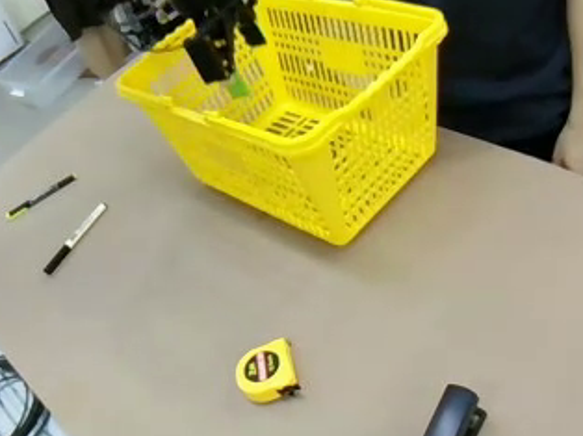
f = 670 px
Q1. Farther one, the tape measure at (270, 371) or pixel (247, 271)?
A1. Of the tape measure at (270, 371) and pixel (247, 271), the more remote from the camera is pixel (247, 271).

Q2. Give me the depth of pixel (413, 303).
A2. Along the camera's viewing axis, pixel (413, 303) is 68.6 cm out.

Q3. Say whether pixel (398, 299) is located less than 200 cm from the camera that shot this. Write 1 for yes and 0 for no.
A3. 1

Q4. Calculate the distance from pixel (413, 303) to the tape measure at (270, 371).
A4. Measured in 3D, the distance from pixel (413, 303) to the tape measure at (270, 371) is 16.3 cm.

